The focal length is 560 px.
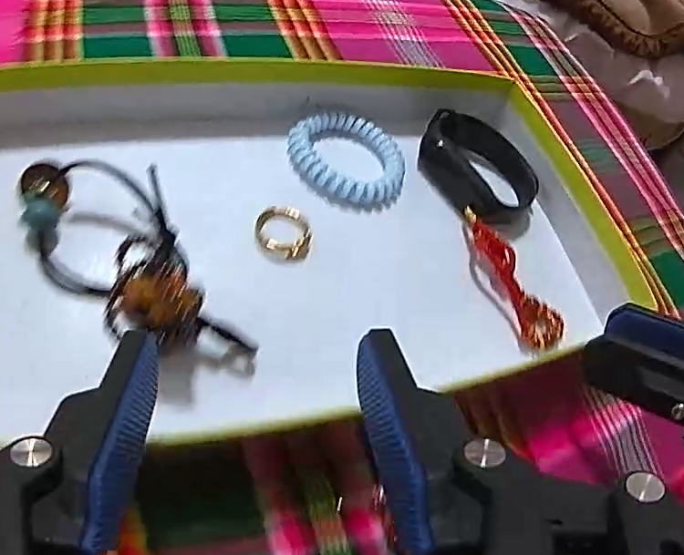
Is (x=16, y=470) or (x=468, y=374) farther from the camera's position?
(x=468, y=374)

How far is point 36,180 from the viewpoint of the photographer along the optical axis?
17.7 cm

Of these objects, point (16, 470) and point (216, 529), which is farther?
point (216, 529)

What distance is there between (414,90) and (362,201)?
0.072m

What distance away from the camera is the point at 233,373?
0.182 meters

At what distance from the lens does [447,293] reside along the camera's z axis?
23.2 centimetres

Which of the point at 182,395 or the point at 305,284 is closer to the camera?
the point at 182,395

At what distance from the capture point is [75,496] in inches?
2.84

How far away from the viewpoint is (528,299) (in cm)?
23.5

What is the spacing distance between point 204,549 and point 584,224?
0.716ft

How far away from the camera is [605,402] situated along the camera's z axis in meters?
0.232

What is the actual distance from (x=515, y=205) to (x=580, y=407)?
0.097 m

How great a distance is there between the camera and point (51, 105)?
20.0 cm

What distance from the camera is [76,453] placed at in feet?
0.258

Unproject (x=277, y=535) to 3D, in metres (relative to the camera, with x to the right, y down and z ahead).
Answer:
(-0.017, 0.081, 0.161)

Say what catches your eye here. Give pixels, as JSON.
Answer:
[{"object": "beaded cord bracelet", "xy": [136, 267]}, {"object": "gold ring", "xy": [284, 232]}]

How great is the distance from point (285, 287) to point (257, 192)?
0.147ft

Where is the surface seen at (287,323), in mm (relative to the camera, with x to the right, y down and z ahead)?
(-19, 16, 199)
